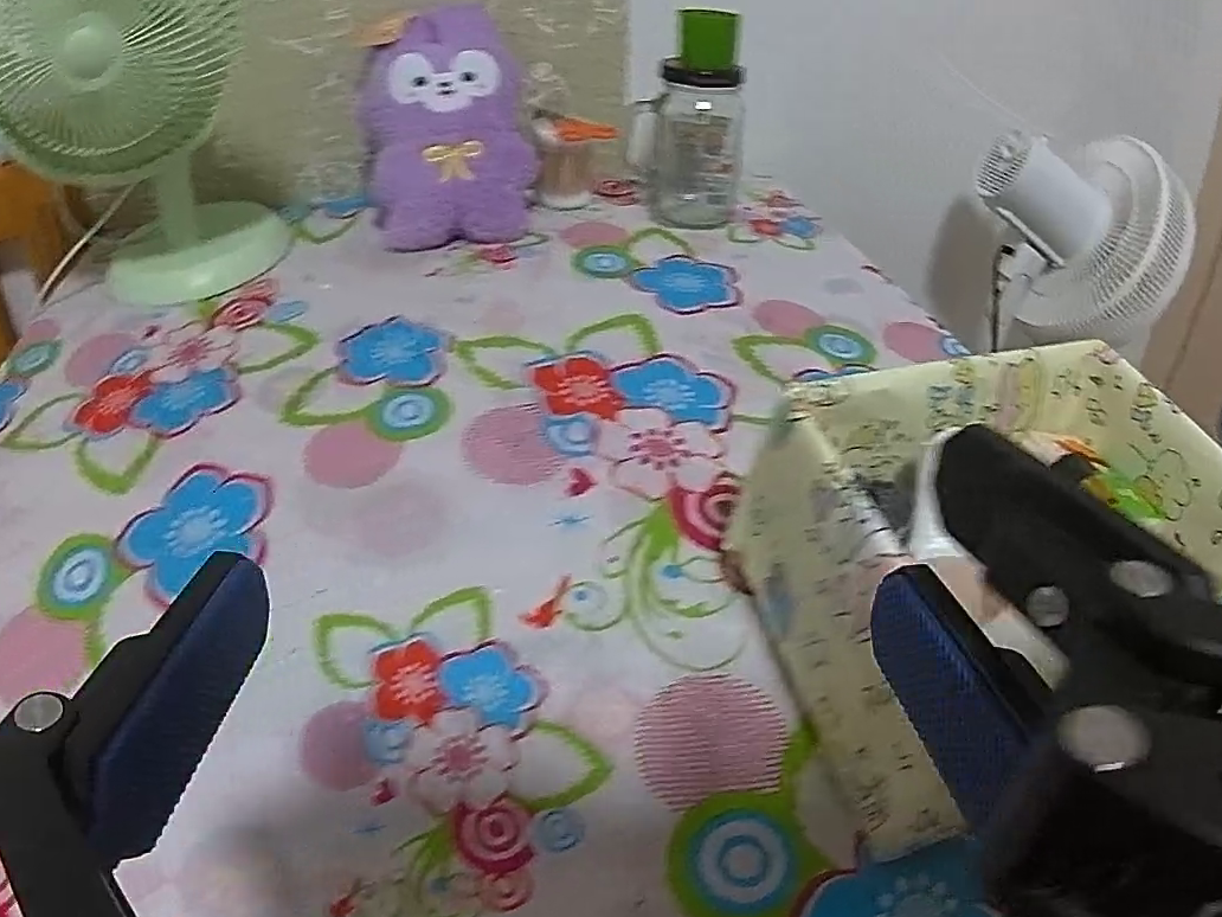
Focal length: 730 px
To keep the green desk fan at (100,44) from colliding with the purple plush at (455,166), which sideways direction in the image should it not be moved, left or right?

right

In the camera's view, which way would the green desk fan at (100,44) need to slide to line up with the purple plush at (455,166): left or right?

right

For a grab at the centre of this view, which way should the robot correct to get the yellow cartoon-print fabric basket at (810,540), right or left?

right

Of two statements, 'the yellow cartoon-print fabric basket at (810,540) is left of the centre' and 'the yellow cartoon-print fabric basket at (810,540) is right of the centre', which is false, the first or the second?

the first

Would the green desk fan at (100,44) take up more of the picture if it were relocated to the purple plush at (455,166)'s position?

no

